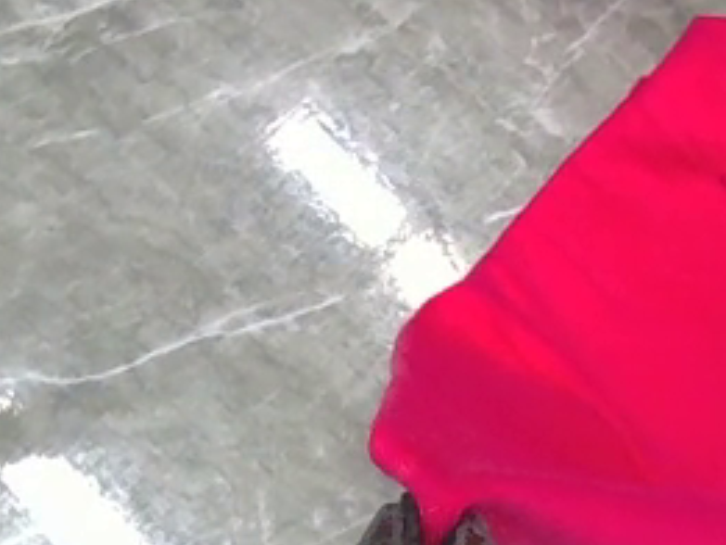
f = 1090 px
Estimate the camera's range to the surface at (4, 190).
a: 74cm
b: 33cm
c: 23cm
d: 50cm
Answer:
b
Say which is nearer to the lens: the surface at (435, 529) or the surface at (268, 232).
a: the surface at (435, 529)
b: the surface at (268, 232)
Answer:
a
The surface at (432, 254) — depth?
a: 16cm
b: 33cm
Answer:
b
